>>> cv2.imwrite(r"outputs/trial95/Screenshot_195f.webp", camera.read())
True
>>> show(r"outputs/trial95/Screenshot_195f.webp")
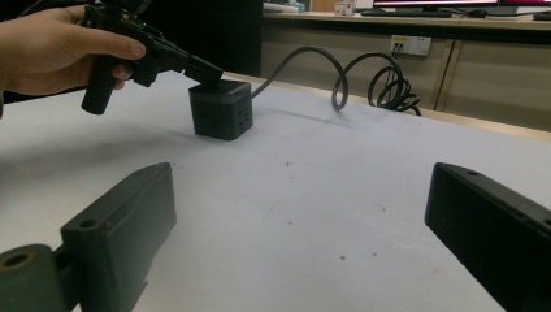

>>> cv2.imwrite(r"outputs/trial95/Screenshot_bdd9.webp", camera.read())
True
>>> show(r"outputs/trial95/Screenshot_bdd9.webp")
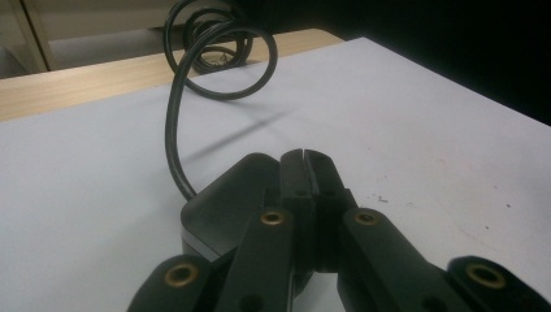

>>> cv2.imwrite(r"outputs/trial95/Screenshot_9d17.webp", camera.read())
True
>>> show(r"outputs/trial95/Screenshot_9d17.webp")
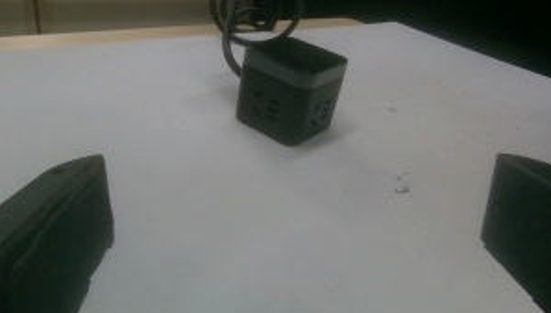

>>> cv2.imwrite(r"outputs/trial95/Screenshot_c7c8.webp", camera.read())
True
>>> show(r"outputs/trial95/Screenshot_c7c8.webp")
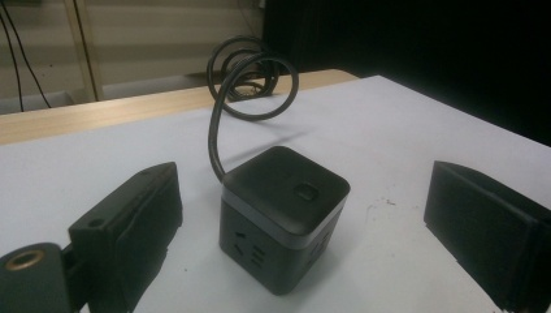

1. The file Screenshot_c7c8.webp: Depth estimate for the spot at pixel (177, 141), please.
Looks like 10.8 inches.
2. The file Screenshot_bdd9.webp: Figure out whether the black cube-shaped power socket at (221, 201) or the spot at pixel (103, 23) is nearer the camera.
The black cube-shaped power socket at (221, 201), it seems.
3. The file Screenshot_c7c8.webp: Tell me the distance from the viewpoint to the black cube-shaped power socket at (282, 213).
5.6 inches.
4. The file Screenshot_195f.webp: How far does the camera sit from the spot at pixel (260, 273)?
It's roughly 6.9 inches from the lens.
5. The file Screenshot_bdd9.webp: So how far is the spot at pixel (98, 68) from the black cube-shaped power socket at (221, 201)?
11.2 inches
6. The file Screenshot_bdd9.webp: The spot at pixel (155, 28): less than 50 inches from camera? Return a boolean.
false
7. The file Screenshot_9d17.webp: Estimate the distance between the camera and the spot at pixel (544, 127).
Around 16.0 inches.
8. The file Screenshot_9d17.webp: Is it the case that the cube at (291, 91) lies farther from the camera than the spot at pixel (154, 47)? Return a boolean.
false
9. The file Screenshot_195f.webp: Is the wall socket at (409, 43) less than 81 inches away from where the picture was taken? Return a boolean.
true
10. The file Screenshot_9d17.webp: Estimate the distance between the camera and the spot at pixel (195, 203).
8.6 inches, roughly.
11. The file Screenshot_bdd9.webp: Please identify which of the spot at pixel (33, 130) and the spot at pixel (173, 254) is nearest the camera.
The spot at pixel (173, 254) is closest.
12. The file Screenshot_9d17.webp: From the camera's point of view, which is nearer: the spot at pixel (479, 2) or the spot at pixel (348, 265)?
That would be the spot at pixel (348, 265).
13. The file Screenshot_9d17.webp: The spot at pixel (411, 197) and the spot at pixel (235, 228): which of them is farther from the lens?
My answer is the spot at pixel (411, 197).
